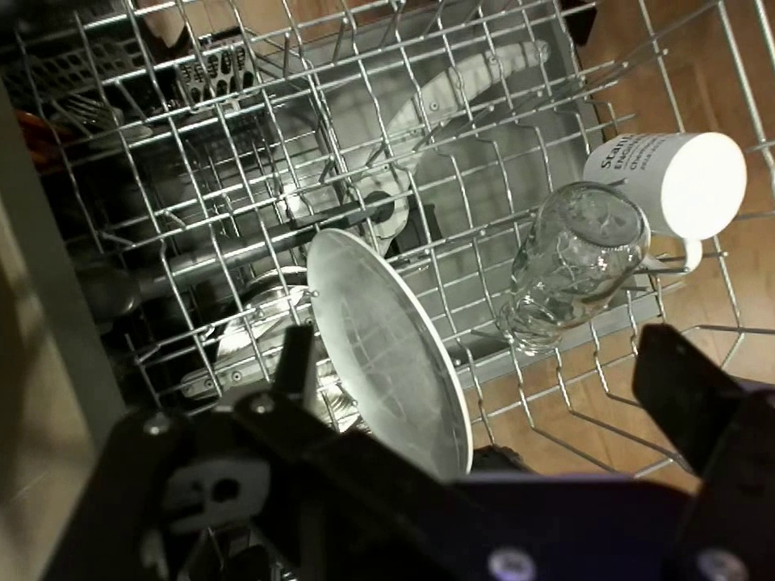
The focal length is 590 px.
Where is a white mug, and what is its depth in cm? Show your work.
Pixel: (700, 185)
Opposite edges: (630, 135), (730, 222)
Apparent size = √((730 - 630)² + (222 - 135)²) = 133 px
True size ≈ 10.5 cm
Distance = focal length × true size / apparent size = 590 × 10.5 / 133 = 46.6 cm
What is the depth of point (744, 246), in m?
1.244
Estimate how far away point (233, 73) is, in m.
0.502
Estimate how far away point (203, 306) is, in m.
0.492
